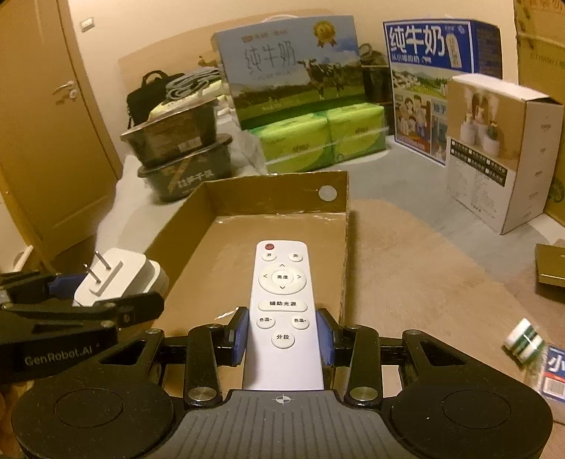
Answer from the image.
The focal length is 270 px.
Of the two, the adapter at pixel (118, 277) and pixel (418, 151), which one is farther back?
Pixel (418, 151)
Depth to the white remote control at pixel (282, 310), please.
Approx. 140 mm
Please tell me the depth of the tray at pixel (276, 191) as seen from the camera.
Approx. 385 mm
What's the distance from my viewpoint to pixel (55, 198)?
Approx. 1379 mm
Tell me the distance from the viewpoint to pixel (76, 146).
Approx. 1293 mm
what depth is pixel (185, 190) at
Approx. 531 mm
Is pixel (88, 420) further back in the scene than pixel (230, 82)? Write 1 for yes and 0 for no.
0
